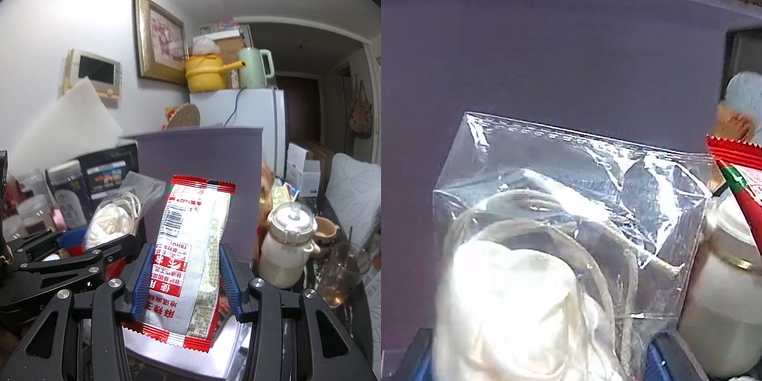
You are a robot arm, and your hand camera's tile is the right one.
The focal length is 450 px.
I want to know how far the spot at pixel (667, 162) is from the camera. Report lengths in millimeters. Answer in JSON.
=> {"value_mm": 137}
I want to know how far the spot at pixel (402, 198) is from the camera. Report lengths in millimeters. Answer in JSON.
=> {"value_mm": 245}
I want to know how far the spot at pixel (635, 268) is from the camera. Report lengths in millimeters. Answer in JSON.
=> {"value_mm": 115}
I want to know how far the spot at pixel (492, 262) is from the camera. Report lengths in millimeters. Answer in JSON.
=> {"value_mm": 105}
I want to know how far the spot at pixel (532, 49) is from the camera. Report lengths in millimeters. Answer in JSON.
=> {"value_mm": 237}
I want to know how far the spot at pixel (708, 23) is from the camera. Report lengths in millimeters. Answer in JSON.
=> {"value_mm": 250}
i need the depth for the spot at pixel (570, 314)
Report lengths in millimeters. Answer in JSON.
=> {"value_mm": 100}
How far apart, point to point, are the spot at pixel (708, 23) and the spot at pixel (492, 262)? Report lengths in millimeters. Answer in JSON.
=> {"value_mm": 215}
